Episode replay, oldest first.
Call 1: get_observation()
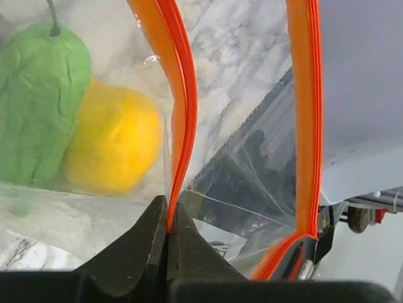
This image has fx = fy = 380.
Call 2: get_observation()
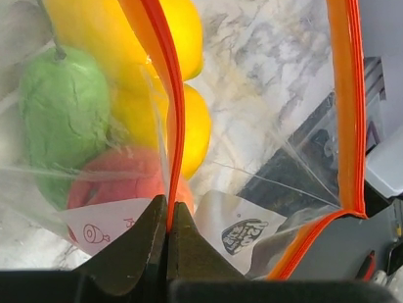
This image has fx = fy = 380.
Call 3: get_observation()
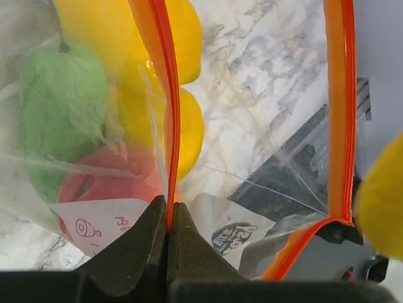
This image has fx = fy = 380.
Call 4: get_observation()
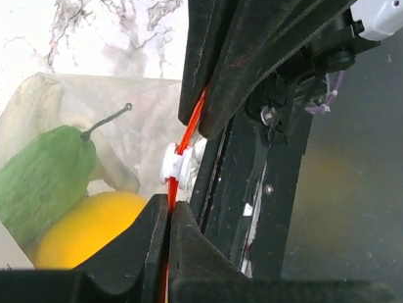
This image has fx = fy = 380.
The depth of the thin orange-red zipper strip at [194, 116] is 135 mm.
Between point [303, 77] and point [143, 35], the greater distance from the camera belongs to point [303, 77].
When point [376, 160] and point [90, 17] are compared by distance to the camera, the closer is point [90, 17].
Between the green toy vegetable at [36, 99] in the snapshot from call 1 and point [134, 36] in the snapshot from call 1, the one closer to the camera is the green toy vegetable at [36, 99] in the snapshot from call 1.
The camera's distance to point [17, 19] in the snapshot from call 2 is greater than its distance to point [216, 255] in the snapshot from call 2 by 182 mm.
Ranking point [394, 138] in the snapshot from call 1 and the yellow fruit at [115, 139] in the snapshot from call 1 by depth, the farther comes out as point [394, 138] in the snapshot from call 1.
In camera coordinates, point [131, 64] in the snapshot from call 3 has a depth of 169 mm.
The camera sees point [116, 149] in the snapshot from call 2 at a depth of 190 mm.
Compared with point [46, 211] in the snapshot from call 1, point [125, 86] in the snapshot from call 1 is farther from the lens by 88 mm.
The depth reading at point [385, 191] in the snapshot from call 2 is 453 mm.
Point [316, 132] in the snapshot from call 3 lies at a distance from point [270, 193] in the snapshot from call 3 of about 155 mm.
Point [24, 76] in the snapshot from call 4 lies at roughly 360 mm from the camera.
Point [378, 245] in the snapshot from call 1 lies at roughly 2467 mm from the camera.
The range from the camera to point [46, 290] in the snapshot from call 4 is 32 mm.
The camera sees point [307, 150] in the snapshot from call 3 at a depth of 649 mm.
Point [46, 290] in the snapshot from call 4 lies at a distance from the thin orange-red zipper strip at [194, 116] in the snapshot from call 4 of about 106 mm.
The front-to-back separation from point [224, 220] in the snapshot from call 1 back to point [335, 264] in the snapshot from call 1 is 2005 mm.
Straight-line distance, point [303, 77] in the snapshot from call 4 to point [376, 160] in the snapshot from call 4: 217 mm.
